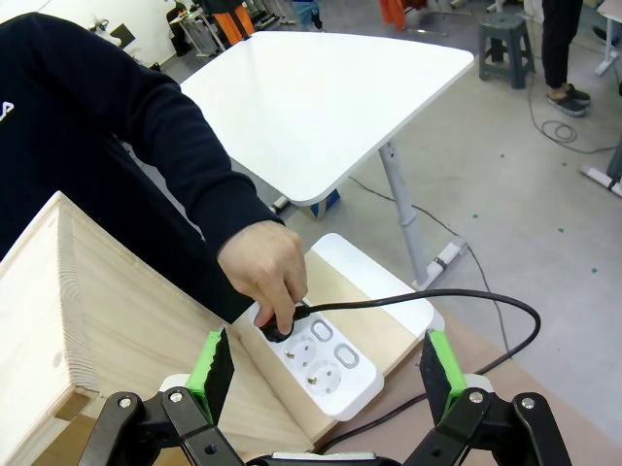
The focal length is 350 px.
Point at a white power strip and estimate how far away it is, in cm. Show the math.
Position in the image: (335, 374)
Endpoints: (300, 386), (349, 341)
Apparent size = sqrt((349 - 300)^2 + (386 - 341)^2) = 67 px
Physical size ≈ 7.1 cm
Depth = focal length * physical size / apparent size = 350 * 7.1 / 67 = 37.1 cm
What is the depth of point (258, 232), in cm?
33.6
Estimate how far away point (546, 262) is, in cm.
125.8
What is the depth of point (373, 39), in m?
1.02
